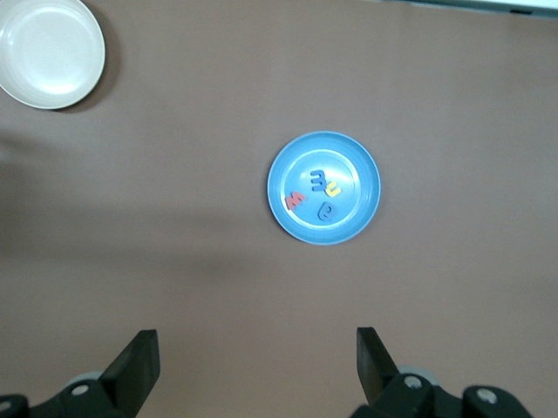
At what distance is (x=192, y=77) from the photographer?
0.593m

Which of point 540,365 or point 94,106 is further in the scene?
point 540,365

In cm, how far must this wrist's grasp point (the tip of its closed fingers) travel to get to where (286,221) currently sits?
43.7

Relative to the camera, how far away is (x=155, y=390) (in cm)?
63.6

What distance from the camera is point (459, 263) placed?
2.042 feet

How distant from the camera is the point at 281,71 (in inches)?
23.37

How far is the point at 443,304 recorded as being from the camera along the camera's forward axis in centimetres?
62.8

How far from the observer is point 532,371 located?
640 millimetres

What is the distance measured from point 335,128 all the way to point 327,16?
194mm

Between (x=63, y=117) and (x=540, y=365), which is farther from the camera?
(x=540, y=365)

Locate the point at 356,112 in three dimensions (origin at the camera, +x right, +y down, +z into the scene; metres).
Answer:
(0.134, -0.174, 0.601)

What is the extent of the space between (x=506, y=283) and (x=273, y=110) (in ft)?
1.766

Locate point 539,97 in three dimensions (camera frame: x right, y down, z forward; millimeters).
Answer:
(464, -204, 600)

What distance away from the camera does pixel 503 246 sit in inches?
24.43

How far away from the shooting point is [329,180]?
605 millimetres

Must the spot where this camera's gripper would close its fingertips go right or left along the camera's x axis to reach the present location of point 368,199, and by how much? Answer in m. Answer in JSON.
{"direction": "right", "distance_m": 0.166}

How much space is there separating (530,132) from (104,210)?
78.5 cm

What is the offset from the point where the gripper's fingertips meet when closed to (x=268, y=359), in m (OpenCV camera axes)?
(-0.011, 0.221, 0.469)

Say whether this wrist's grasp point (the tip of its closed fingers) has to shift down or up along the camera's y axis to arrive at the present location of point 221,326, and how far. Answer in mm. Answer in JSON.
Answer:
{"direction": "down", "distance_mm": 158}

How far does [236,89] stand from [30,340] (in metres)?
0.604

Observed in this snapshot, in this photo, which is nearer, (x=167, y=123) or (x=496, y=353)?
(x=167, y=123)

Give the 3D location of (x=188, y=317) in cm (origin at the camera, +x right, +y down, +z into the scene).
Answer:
(-17.1, 19.9, 62.6)

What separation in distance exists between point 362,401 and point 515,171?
518 millimetres

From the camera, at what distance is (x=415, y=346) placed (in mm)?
634

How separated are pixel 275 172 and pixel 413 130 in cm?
26.1
